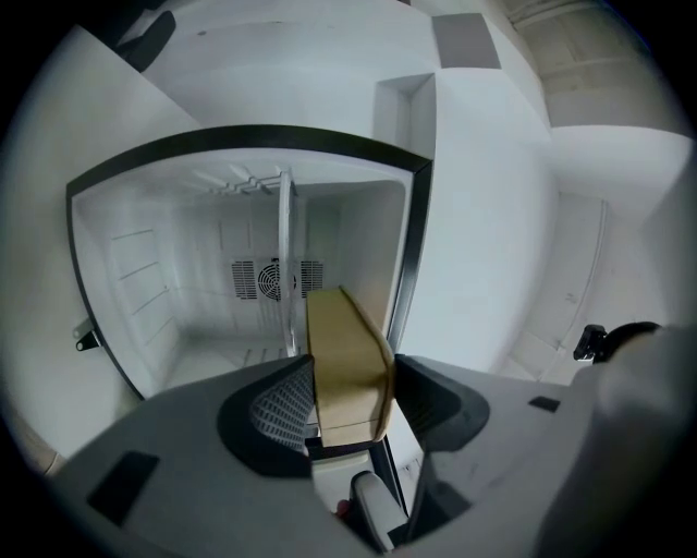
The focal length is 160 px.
Which is the more faraway one, pixel x=468, y=156 or the container located at x=346, y=364?
Comparing how far pixel x=468, y=156 and the container located at x=346, y=364 are from the camera, the farther is pixel x=468, y=156.
I want to know how far pixel x=231, y=328 is from the camera.
Measured from the camera, pixel x=231, y=328 is 13.5 inches away.
How much greater is the camera distance to pixel x=305, y=373 than to pixel x=445, y=405?
Compared with pixel x=445, y=405, pixel x=305, y=373 is farther from the lens by 1.0 inches.
pixel x=424, y=342 further than 10 inches from cam
Write 1 for yes and 0 for no.
1
What is the range offset of pixel x=445, y=313 behind pixel x=378, y=362?
Taking pixel x=378, y=362 as the reference, pixel x=445, y=313 is farther away by 21.3 inches.
Quick check: how far is pixel x=305, y=373 from the container located at x=346, y=364?
Between pixel x=305, y=373 and the container located at x=346, y=364, the distance is 0.9 inches.
Please determine how far apart pixel x=424, y=342 and pixel x=468, y=156 are.
The real-world distance between pixel x=424, y=342 and pixel x=468, y=156 is approximately 29.3 inches.
